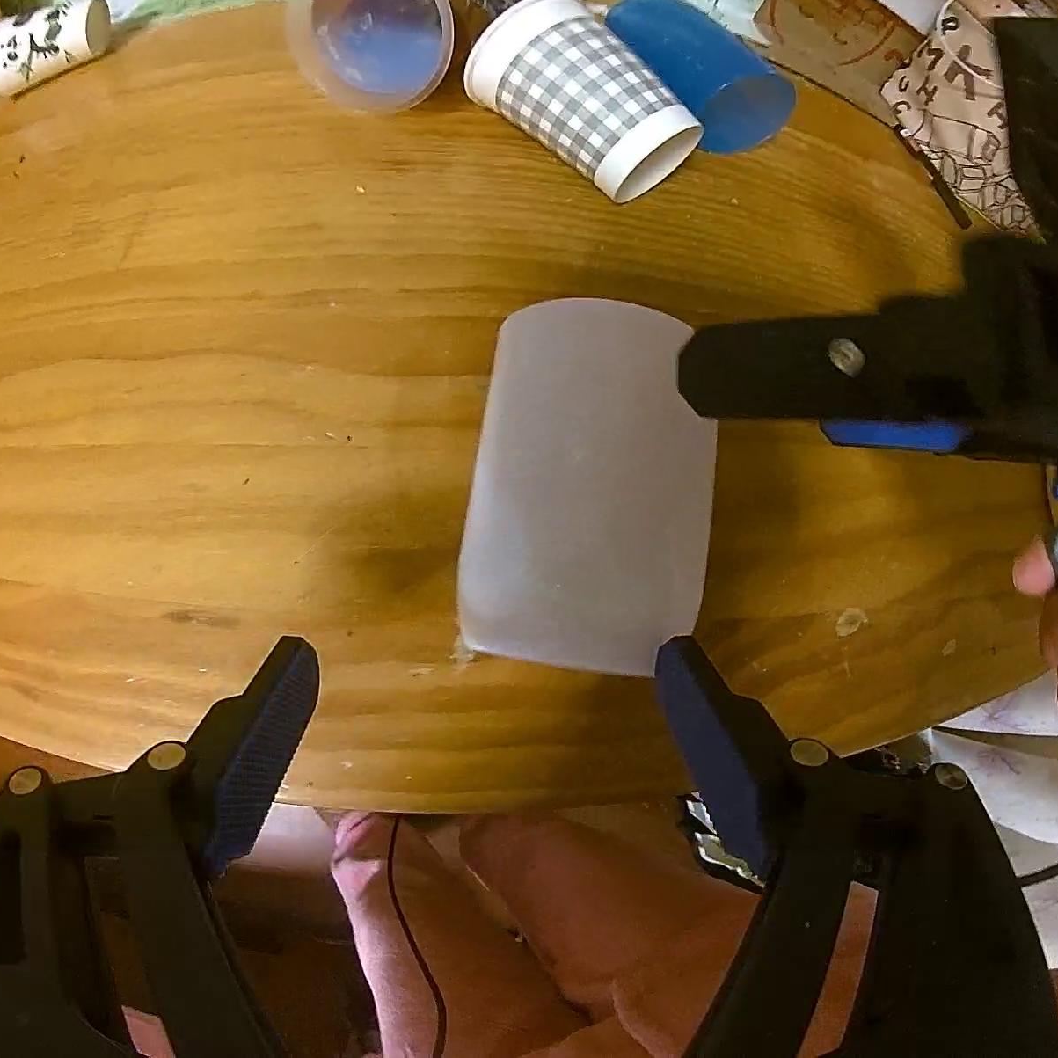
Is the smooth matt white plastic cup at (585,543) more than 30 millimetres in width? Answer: Yes.
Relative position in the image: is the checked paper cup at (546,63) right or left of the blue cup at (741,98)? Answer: Left.
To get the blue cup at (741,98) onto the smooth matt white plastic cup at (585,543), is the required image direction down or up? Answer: Down.
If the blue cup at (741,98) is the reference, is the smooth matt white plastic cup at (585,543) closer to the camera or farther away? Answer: Closer.
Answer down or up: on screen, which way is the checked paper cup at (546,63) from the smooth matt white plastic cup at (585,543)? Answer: Up.
